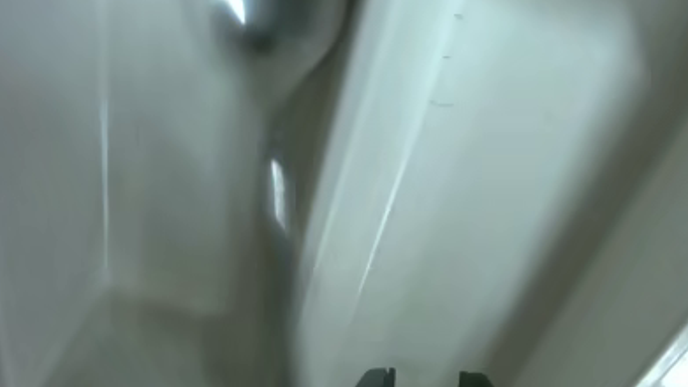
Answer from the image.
**Question:** I'd like to know the distance between the surface at 51,226 and the surface at 248,0. In mm, please. No need to be exact. Leave out the unit.
**Answer:** 113

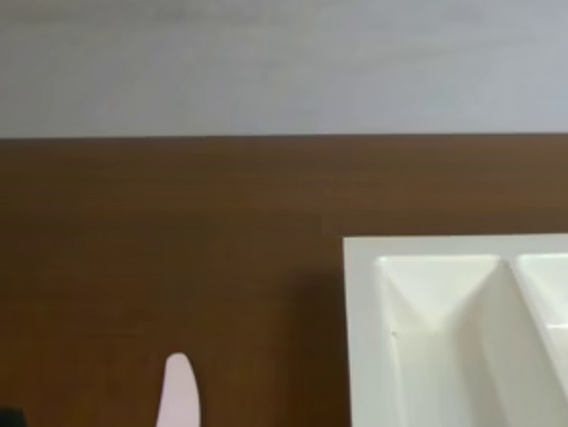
**Question:** I'd like to know the distance between the surface at 2,129 and the surface at 127,33. In mm, please. No need to be exact. Leave out the unit.
**Answer:** 168

